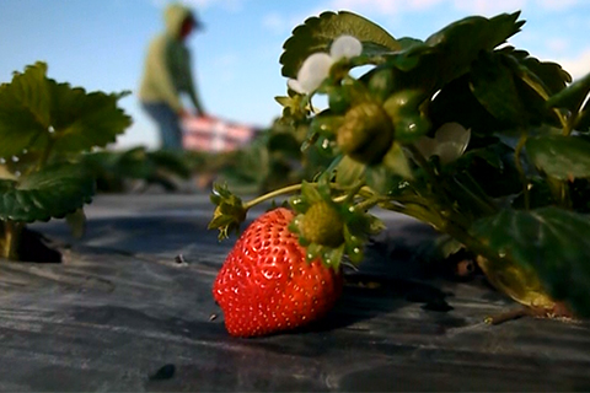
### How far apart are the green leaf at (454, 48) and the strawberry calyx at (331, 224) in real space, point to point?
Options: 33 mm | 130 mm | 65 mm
65 mm

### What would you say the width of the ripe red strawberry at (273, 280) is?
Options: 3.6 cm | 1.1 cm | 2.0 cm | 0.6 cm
3.6 cm

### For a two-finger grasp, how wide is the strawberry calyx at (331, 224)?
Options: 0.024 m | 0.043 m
0.024 m

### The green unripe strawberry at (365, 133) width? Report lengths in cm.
1.5 cm.

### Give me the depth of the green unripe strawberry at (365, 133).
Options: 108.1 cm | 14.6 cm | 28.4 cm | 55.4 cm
28.4 cm

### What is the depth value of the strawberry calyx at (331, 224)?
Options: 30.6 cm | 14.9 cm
30.6 cm

